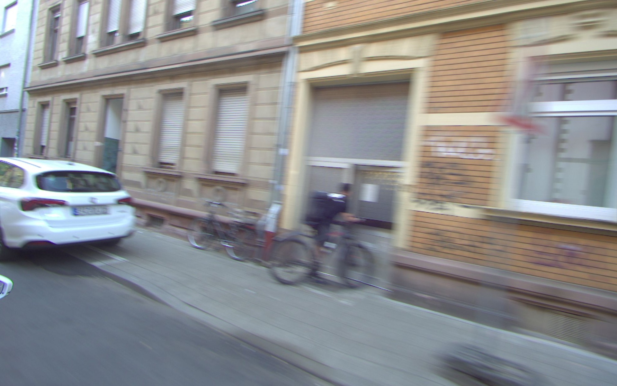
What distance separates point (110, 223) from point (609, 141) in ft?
24.3

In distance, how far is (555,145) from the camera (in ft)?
14.9

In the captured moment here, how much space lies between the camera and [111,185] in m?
5.37

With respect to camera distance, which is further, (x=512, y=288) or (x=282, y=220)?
(x=282, y=220)

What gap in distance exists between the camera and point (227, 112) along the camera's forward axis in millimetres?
7304

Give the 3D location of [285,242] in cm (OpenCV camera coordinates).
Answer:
(-37, 60, 496)

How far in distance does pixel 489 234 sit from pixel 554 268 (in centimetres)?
81

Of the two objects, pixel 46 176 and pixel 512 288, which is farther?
pixel 46 176

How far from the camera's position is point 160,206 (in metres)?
7.85

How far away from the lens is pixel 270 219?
6.09 m

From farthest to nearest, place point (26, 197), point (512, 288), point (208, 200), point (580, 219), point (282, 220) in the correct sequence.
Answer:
point (208, 200) > point (282, 220) > point (26, 197) > point (512, 288) > point (580, 219)

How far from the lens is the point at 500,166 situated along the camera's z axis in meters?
4.36

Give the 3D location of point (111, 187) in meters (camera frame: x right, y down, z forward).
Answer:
(-3.30, -0.23, 5.28)

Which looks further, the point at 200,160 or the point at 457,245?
the point at 200,160

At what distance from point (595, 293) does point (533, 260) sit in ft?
2.22

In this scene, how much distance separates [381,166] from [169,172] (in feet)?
17.2

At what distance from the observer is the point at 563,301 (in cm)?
386

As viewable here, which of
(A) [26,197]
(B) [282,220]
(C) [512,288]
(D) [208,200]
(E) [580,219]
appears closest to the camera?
(E) [580,219]

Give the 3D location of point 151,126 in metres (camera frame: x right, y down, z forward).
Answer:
(-4.21, -1.91, 8.41)

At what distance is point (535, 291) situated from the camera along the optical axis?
13.1 ft

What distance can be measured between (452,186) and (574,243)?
61.4 inches

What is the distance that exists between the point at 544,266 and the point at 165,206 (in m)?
7.57

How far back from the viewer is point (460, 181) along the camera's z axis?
4606 millimetres
